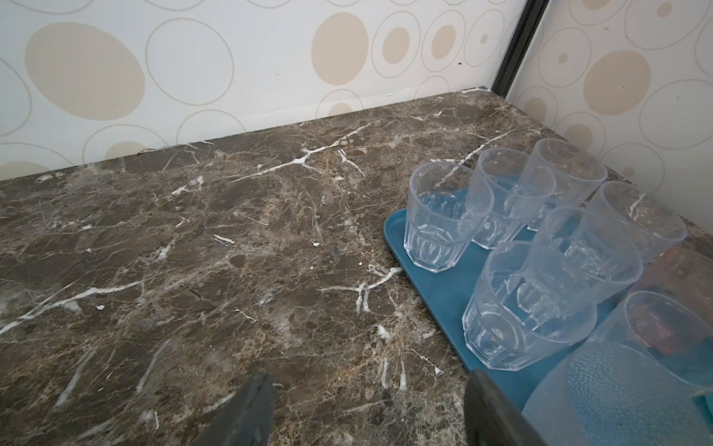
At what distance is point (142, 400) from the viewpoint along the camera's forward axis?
24.7 centimetres

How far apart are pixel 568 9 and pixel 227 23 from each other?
2.077ft

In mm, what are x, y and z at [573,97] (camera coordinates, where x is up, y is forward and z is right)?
(246, 611, 454)

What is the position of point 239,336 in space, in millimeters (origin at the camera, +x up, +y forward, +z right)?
(-97, 285, -107)

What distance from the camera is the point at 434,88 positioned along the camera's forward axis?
0.643 m

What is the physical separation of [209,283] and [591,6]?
76.9 cm

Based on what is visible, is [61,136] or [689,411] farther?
[61,136]

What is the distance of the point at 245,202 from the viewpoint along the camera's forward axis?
0.391m

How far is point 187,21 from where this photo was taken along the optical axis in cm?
38.0

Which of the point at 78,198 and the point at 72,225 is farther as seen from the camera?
the point at 78,198

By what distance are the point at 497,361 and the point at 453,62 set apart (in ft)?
1.867

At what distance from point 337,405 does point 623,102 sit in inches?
26.92

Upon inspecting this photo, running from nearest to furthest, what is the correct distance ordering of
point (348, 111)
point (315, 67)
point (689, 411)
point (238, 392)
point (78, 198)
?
point (238, 392) → point (689, 411) → point (78, 198) → point (315, 67) → point (348, 111)

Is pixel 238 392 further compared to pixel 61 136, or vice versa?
pixel 61 136

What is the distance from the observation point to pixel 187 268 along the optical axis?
32.4cm

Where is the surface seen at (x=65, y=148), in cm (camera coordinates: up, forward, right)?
(9.0, 40.0, -37.4)

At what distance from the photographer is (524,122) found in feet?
1.985

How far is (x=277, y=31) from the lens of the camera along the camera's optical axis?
17.17 inches

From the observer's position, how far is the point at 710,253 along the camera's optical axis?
16.37 inches

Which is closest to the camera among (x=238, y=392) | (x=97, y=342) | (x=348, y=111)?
(x=238, y=392)

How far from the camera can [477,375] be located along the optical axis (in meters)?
0.089

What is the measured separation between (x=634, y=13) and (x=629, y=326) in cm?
55.6

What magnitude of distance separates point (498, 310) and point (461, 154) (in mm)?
336
